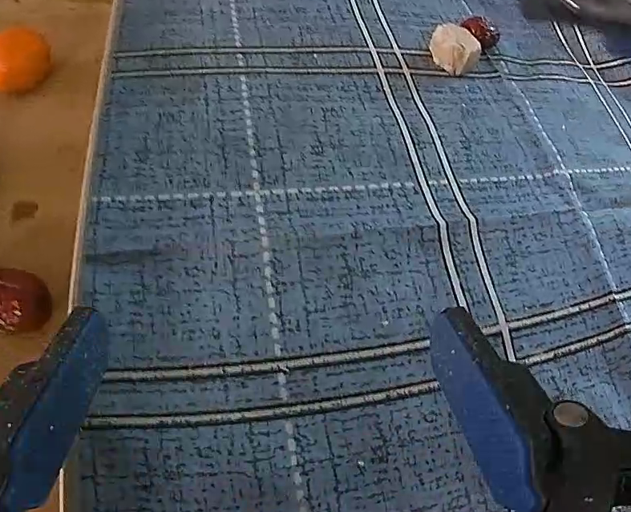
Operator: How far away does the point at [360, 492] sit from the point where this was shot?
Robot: Approximately 14.4 cm.
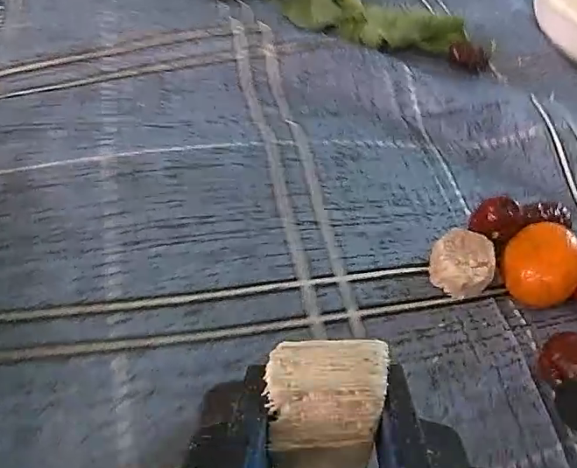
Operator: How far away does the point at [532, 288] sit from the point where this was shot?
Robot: Approximately 19.6 cm.
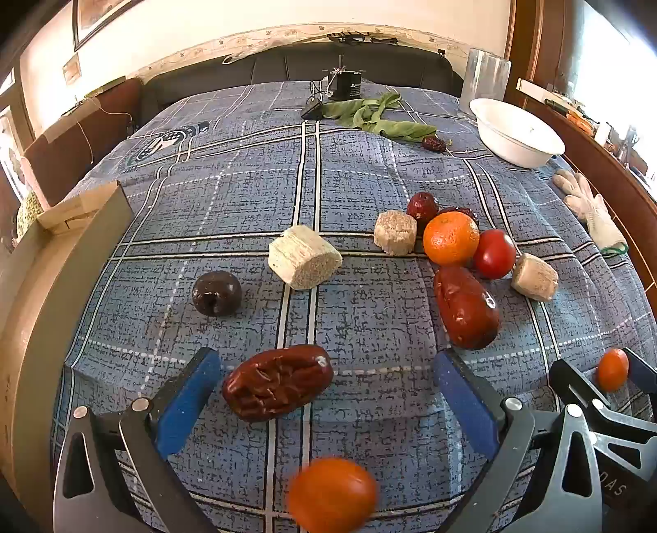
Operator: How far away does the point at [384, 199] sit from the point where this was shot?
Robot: Approximately 18.2 cm.
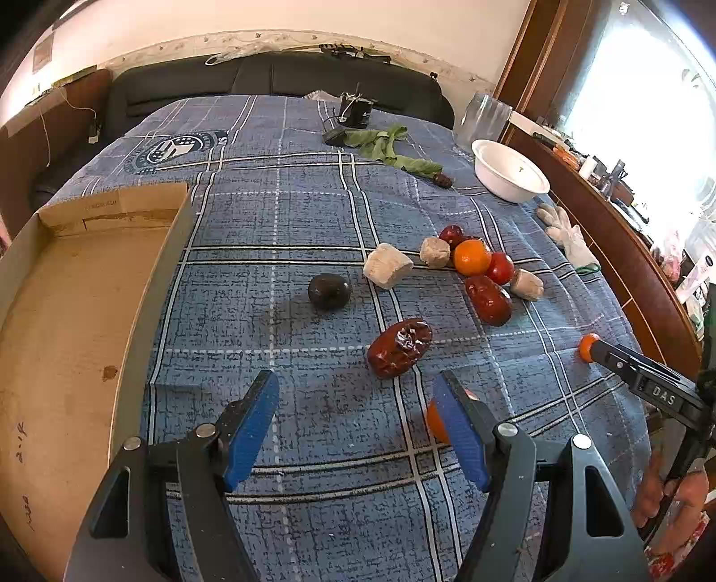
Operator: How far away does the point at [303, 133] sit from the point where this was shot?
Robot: Approximately 36.0 cm.
